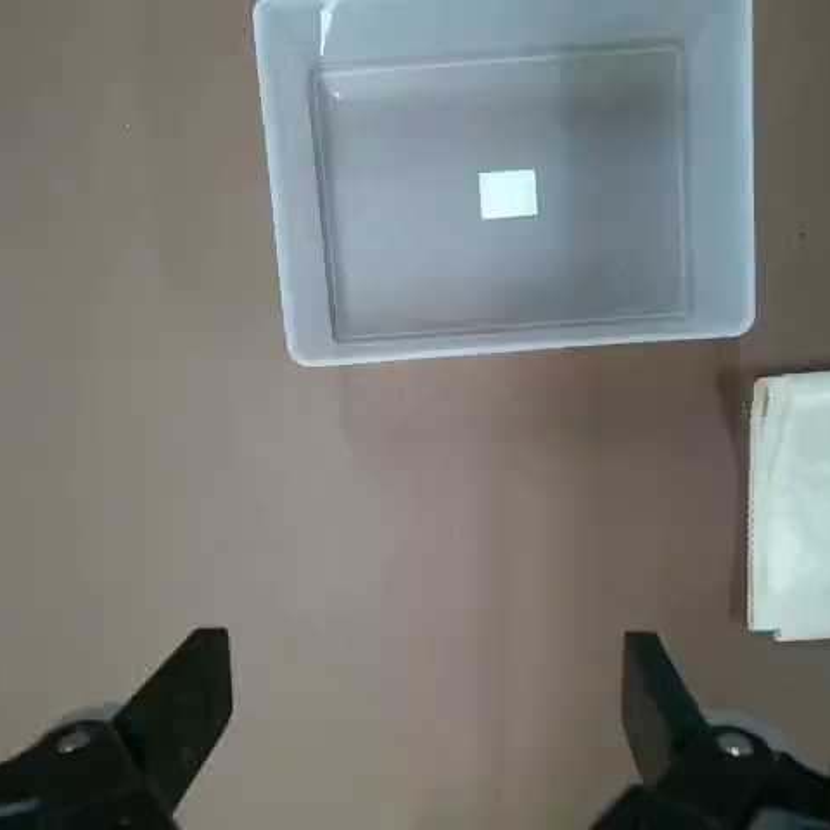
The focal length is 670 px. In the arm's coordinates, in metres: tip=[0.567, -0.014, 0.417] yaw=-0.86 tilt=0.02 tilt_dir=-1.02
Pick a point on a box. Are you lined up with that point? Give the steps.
Box: at (300, 227)
Where the gripper would land: (456, 420)
Gap right in the picture ≈ -0.111 m
Gap up in the picture ≈ 0.151 m
Picture right, in the arm's axes = (cos(yaw), sin(yaw)) = (cos(-0.86), sin(-0.86)) = (0.652, -0.758)
Picture up, in the arm's axes = (-sin(yaw), cos(yaw)) = (0.758, 0.652)
Move = gap right * picture right + gap up * picture up = -0.111 * (0.652, -0.758) + 0.151 * (0.758, 0.652) = (0.042, 0.183) m
New position = tip + move = (0.567, -0.014) + (0.042, 0.183) = (0.609, 0.169) m
Distance to move = sqrt(0.042^2 + 0.183^2) = 0.188 m
Lined up (within 0.02 m)? 0.188 >= 0.02, so no
